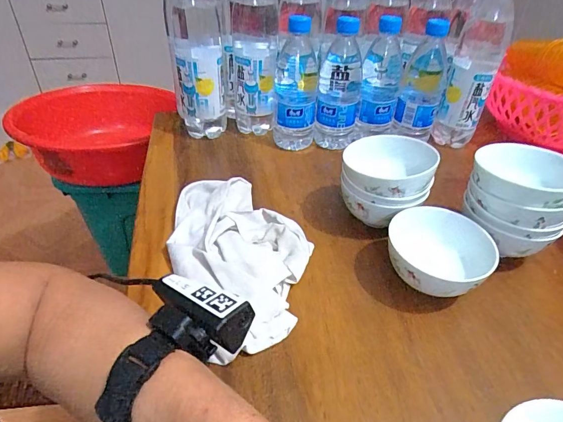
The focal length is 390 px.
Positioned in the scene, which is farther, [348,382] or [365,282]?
[365,282]

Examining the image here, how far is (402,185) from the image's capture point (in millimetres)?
378

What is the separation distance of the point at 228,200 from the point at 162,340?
23.9cm

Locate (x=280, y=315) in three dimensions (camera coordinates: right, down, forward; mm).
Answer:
(-1, 92, 341)

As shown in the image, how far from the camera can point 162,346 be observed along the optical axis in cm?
23.7

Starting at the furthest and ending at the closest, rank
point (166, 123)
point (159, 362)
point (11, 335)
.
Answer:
point (166, 123)
point (11, 335)
point (159, 362)

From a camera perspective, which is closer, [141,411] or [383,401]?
[141,411]

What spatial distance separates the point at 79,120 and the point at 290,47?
595 mm

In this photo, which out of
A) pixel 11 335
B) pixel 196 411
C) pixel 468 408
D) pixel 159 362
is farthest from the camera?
pixel 468 408

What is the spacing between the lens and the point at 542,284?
0.387 m

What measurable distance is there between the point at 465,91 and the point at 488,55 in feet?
0.217

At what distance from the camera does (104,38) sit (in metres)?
2.081

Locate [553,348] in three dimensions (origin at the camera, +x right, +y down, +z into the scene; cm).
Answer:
(23.6, 11.9, 33.0)

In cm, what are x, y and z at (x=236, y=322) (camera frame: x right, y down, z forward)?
(-2.9, 7.1, 24.7)

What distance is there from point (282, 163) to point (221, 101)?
13.8cm

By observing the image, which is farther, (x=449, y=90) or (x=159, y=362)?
(x=449, y=90)

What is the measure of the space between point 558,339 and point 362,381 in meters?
0.187

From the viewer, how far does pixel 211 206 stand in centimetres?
44.3

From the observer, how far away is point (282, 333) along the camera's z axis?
0.332m

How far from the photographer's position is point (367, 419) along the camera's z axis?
28.0 cm

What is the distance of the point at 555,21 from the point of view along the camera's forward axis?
1217 millimetres

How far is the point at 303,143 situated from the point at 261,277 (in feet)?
0.929

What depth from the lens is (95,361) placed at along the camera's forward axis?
9.51 inches
